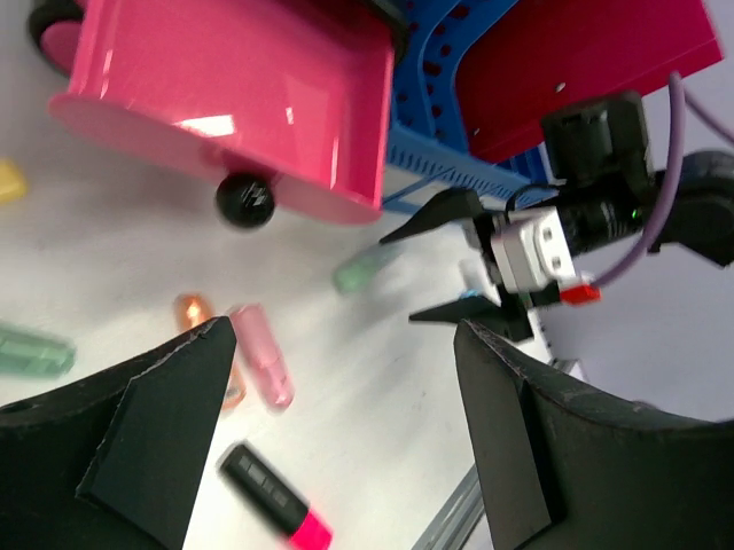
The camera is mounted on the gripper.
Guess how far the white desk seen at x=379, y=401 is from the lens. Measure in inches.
17
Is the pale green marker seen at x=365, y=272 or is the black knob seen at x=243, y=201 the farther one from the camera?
pale green marker
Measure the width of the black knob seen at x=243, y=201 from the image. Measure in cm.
3
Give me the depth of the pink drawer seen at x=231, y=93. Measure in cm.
24
